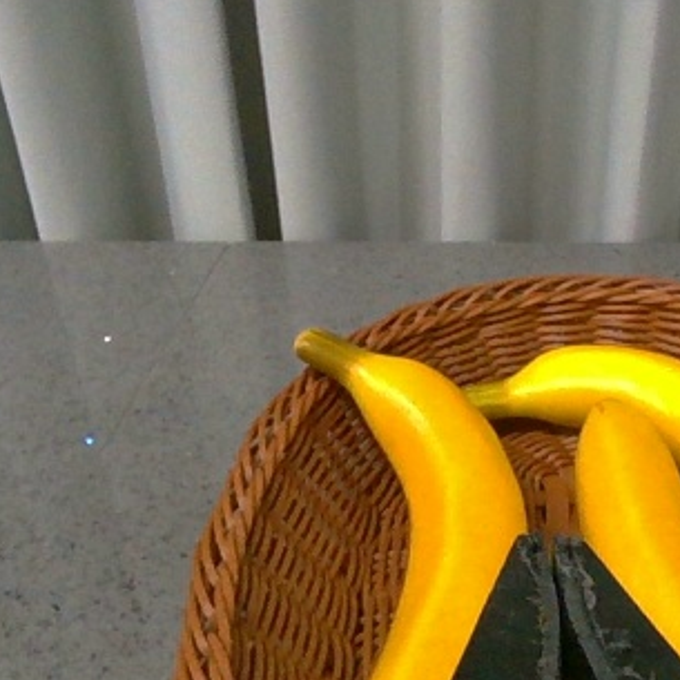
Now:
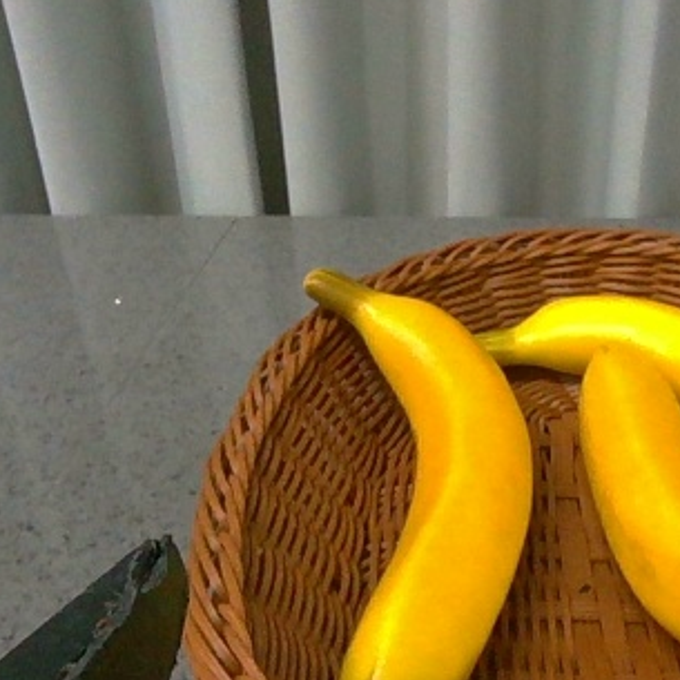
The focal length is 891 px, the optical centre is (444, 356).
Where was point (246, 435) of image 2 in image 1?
[236, 516]
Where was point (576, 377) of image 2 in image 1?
[572, 430]
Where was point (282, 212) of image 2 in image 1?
[273, 238]
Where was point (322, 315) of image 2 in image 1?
[313, 376]
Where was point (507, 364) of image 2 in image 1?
[501, 418]
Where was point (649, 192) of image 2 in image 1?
[646, 214]
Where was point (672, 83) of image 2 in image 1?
[669, 105]
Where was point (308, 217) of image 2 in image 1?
[300, 242]
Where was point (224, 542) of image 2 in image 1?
[212, 645]
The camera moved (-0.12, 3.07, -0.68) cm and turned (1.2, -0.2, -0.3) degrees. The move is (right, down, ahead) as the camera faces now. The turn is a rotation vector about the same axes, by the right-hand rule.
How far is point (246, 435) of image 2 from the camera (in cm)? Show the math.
Match in image 1: (236, 516)
Lens distortion: small
Corrected for the turn = (236, 516) rotated by (-1.2, 0.2, 0.3) degrees = (238, 534)
Disparity in y = 534 - 435 = 99 px
Pixels from centre = 534 - 356 = 178 px
Depth = (focal length × move down - pixels from centre × move ahead) / disparity = (891 × 3.07 - 178 × (-0.68)) / 99 = (2735.37 - (-121.04)) / 99 = 2856.41 / 99 = 28.9 cm
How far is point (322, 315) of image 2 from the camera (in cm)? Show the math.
Match in image 1: (313, 376)
Lens distortion: small
Corrected for the turn = (313, 376) rotated by (-1.2, 0.2, 0.3) degrees = (316, 394)
Disparity in y = 394 - 315 = 79 px
Pixels from centre = 394 - 356 = 38 px
Depth = (focal length × move down - pixels from centre × move ahead) / disparity = (891 × 3.07 - 38 × (-0.68)) / 79 = (2735.37 - (-25.84)) / 79 = 2761.21 / 79 = 35.0 cm
